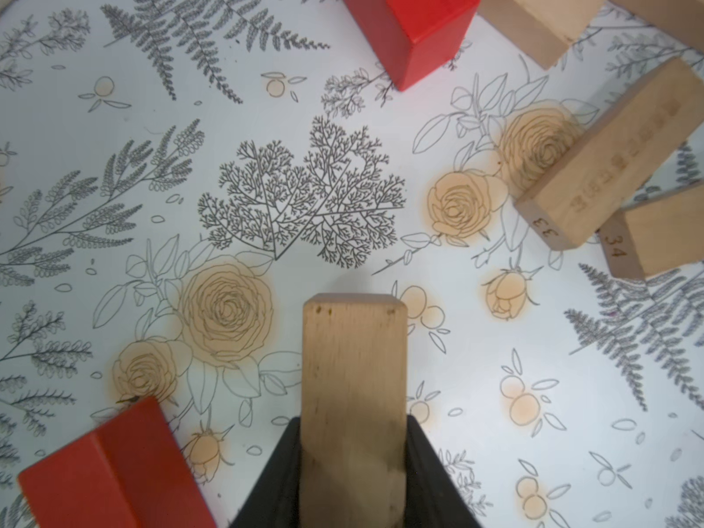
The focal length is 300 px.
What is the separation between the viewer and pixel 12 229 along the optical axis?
12.3cm

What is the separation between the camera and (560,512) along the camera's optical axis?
4.82 inches

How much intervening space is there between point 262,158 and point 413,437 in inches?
4.36

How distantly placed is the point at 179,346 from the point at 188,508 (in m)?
0.057

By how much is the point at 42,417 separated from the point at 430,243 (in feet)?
0.578

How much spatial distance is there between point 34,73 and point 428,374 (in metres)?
0.206

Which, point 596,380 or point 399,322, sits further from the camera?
point 596,380

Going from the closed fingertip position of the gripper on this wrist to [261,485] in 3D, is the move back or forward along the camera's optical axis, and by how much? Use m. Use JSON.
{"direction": "back", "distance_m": 0.028}

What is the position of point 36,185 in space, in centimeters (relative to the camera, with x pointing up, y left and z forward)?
(3.1, 13.4, 12.4)

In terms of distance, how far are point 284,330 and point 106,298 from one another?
0.250 ft

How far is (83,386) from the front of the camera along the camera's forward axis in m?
0.123

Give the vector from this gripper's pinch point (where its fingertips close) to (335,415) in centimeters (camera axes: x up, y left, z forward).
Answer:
(1.1, 0.3, -1.4)

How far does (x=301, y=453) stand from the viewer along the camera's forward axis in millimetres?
82

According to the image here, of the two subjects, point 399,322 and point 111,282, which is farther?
point 111,282

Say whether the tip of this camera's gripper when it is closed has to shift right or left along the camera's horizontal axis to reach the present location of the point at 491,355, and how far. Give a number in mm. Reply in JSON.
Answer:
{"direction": "right", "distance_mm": 59}

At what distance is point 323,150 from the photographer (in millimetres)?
125

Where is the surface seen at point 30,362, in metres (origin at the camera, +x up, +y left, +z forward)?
(-0.039, 0.136, 0.123)

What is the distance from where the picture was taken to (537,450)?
123mm

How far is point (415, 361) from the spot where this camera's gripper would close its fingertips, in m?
0.041

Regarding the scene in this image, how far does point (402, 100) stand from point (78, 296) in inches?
6.19

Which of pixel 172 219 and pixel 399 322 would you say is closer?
pixel 399 322

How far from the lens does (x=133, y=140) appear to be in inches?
4.90

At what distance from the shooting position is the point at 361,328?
8.1 cm

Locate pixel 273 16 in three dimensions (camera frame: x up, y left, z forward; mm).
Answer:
(99, 34, 126)

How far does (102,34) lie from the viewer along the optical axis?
4.93 inches
